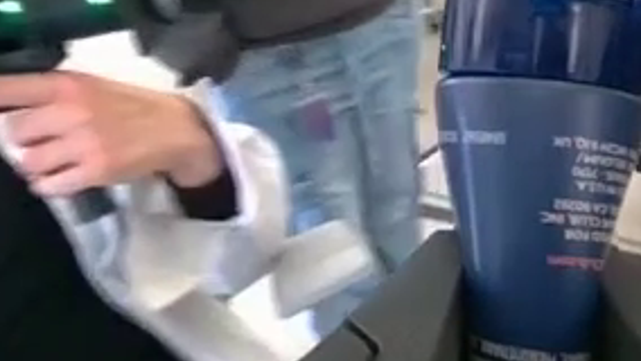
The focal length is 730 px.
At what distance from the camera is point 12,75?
1.395 feet

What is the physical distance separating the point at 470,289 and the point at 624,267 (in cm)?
2.0

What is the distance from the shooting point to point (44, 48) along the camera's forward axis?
424 millimetres

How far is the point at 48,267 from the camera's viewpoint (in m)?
0.74

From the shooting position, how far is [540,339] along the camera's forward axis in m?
0.08

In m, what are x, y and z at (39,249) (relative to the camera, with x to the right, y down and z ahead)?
(-0.254, 0.062, 0.739)

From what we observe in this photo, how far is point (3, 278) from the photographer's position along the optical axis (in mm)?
722

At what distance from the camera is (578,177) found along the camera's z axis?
8.1cm

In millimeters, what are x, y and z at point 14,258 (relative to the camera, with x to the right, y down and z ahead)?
(-271, 69, 729)

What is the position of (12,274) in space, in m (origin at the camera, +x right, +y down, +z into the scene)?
(-0.272, 0.083, 0.726)

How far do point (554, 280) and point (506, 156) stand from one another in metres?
0.01

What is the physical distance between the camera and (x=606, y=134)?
0.08 meters

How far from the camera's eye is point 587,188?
82mm

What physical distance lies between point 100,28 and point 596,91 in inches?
14.83

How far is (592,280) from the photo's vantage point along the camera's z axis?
0.277ft
